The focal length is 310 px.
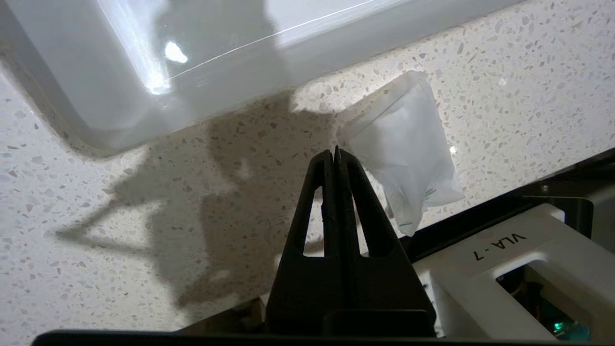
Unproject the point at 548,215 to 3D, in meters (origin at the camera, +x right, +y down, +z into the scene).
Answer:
(0.278, 0.046, 0.350)

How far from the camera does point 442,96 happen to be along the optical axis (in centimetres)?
19.0

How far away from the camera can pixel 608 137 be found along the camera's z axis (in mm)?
231

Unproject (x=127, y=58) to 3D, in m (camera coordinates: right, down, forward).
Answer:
(-0.139, -0.092, 0.244)

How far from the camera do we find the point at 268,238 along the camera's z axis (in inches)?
8.01

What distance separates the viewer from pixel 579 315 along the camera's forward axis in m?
0.31

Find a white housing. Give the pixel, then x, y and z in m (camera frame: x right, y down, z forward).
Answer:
(499, 245), at (0.216, 0.077, 0.341)

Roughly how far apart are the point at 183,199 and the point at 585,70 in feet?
0.90

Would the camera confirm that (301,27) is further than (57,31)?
Yes

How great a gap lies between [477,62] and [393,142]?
0.07 m

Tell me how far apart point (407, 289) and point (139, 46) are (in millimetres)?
271

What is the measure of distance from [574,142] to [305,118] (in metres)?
0.20

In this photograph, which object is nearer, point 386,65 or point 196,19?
point 386,65

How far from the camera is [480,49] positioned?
18.4cm

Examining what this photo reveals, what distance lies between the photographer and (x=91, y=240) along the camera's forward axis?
6.93 inches

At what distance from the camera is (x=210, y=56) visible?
0.873 feet

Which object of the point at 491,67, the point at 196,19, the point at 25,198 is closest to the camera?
the point at 25,198

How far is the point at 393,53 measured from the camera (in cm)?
17.4
